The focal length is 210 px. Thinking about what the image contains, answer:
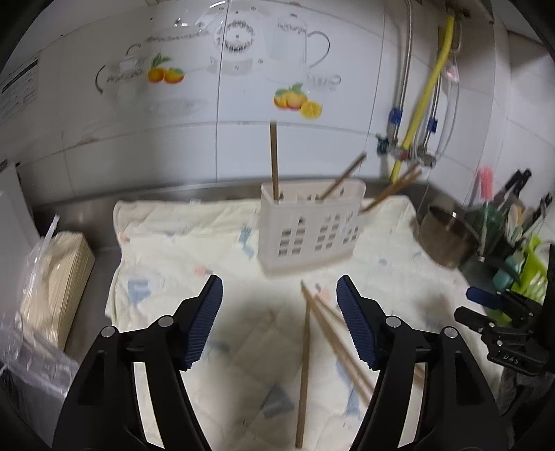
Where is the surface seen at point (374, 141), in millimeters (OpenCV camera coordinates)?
(229, -200, 450)

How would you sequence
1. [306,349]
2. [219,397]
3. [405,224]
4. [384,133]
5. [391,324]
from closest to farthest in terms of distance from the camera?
1. [391,324]
2. [219,397]
3. [306,349]
4. [384,133]
5. [405,224]

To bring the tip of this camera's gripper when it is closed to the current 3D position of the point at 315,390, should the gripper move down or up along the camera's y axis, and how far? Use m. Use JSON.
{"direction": "down", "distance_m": 0.169}

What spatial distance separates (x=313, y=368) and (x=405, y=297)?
0.224 m

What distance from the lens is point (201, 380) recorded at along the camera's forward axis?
0.195 m

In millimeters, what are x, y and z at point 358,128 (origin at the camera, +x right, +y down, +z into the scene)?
(176, -213, 419)

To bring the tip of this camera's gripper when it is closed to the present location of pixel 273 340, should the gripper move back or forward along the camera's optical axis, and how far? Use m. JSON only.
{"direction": "forward", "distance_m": 0.129}

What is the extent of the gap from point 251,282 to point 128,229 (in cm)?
25.6

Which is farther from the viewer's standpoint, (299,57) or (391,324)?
(299,57)

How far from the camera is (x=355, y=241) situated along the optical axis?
39.7 cm

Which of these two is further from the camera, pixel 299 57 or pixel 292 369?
pixel 299 57

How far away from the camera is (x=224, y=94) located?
30.7 cm

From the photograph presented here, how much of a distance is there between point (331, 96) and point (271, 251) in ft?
1.045

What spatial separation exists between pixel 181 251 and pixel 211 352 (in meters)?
0.198

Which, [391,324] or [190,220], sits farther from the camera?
[190,220]

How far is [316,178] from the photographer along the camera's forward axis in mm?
461

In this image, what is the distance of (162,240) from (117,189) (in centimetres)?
14.2

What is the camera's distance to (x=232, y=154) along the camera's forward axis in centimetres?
37.7

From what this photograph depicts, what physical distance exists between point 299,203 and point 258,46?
28.3cm

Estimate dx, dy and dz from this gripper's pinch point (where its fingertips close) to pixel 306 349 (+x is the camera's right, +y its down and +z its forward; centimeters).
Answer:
(3.6, 13.3, 12.0)

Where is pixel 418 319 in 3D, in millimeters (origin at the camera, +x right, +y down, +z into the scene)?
(242, 167, 289)

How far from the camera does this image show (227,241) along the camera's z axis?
40.3cm

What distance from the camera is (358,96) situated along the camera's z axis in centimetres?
37.4

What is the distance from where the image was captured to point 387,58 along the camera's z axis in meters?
0.326

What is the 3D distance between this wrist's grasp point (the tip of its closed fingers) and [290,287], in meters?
0.222

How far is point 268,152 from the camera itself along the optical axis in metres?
0.396

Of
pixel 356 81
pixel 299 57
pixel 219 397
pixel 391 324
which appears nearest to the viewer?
pixel 391 324
